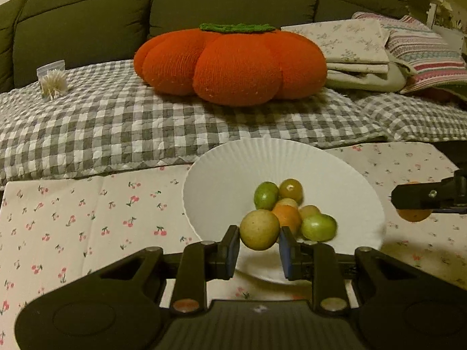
[request] What distance separates the yellow-green fruit at pixel (260, 229) from the white plate at pixel (229, 162)?
[reply] 166 mm
[request] Depth estimate for the yellow-green fruit at pixel (260, 229), please.
[reply] 140 mm
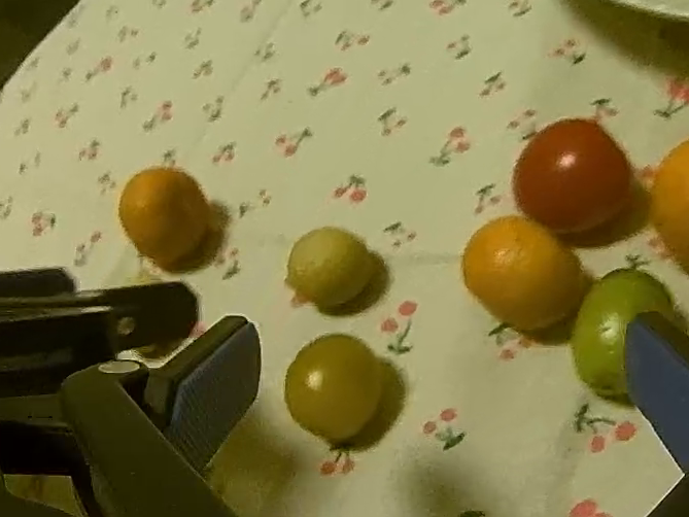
[request] Depth estimate for the yellow-green fruit at pixel (334, 387), please.
[reply] 206 mm
